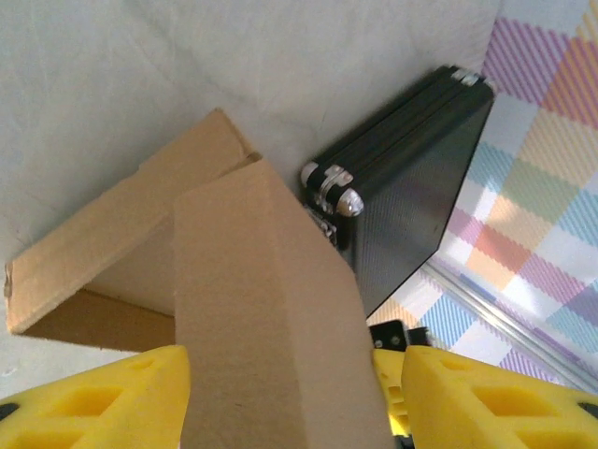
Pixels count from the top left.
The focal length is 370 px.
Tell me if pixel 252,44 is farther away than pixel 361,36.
no
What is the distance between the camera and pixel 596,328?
615 mm
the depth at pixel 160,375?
75 mm
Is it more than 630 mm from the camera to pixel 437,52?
no
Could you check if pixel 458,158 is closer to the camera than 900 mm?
yes
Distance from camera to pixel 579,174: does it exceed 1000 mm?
no
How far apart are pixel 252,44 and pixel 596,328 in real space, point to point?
726 mm
